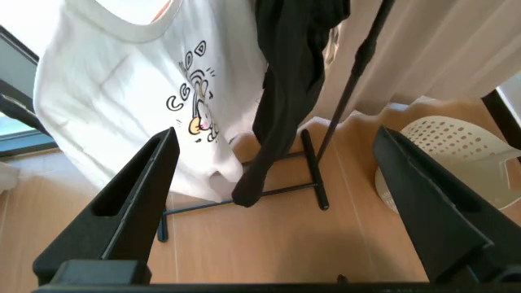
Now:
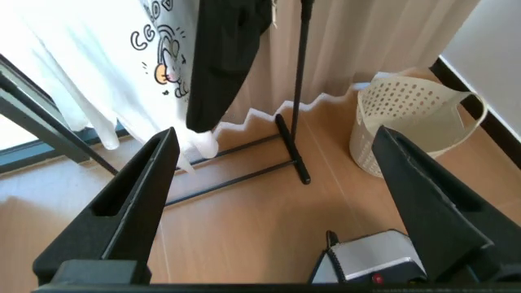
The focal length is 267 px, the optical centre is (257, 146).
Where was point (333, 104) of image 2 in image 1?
[364, 123]
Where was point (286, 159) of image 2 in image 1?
[306, 181]
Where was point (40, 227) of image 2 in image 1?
[62, 212]
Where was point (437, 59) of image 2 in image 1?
[493, 91]
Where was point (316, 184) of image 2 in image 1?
[333, 211]
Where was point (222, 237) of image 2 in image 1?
[232, 252]
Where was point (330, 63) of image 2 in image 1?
[371, 88]
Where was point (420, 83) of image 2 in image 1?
[468, 127]
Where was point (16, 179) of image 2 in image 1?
[44, 160]
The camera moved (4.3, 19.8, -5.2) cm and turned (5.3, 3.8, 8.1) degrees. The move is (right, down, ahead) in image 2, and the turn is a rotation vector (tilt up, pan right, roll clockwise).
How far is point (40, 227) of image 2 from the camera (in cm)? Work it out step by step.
Same point in image 1: (62, 212)
Lens distortion: small
Corrected for the turn = (62, 212) rotated by (-5.3, -3.8, -8.1) degrees = (40, 274)
Parallax in y = 274 - 227 = 47 px
Pixels from centre = 274 - 146 = 128 px
Depth = (focal length × move down - pixels from centre × move ahead) / parallax = (267 × 19.8 - 128 × (-5.2)) / 47 = (5286.6 - (-665.6)) / 47 = 5952.2 / 47 = 126.6 cm
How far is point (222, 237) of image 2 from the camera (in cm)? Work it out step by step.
Same point in image 1: (232, 252)
Lens distortion: small
Corrected for the turn = (232, 252) rotated by (-5.3, -3.8, -8.1) degrees = (230, 286)
Parallax in y = 286 - 237 = 49 px
Pixels from centre = 286 - 146 = 140 px
Depth = (focal length × move down - pixels from centre × move ahead) / parallax = (267 × 19.8 - 140 × (-5.2)) / 49 = (5286.6 - (-728)) / 49 = 6014.6 / 49 = 122.7 cm
